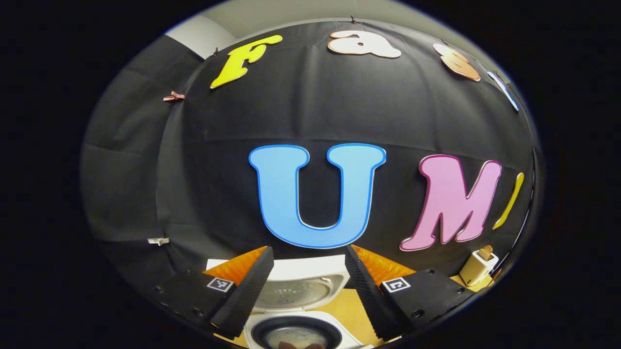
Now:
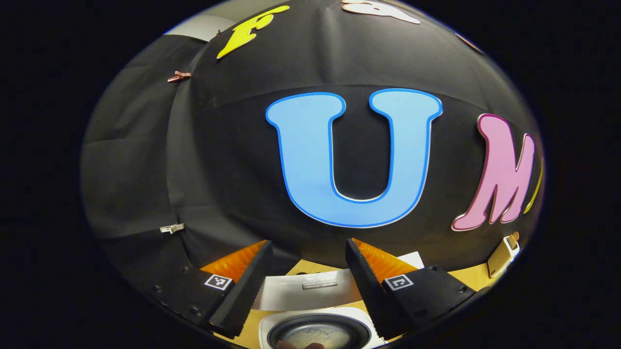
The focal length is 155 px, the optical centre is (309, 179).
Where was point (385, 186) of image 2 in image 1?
[338, 218]
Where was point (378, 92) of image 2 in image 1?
[334, 147]
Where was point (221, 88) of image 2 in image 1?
[213, 123]
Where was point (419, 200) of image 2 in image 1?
[366, 229]
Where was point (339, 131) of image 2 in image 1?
[304, 176]
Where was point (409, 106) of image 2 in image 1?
[357, 158]
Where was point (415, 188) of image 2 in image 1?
[361, 220]
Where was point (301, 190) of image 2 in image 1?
[274, 219]
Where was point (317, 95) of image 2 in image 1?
[288, 147]
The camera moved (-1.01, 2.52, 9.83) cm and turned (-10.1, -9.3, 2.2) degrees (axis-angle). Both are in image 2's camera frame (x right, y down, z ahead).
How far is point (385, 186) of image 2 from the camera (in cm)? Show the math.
In image 1: (338, 218)
Lens distortion: too large to triangulate
Estimated depth ≈ 26.4 cm
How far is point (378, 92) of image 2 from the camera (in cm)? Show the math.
In image 1: (334, 147)
Lens distortion: too large to triangulate
Estimated depth ≈ 20.8 cm
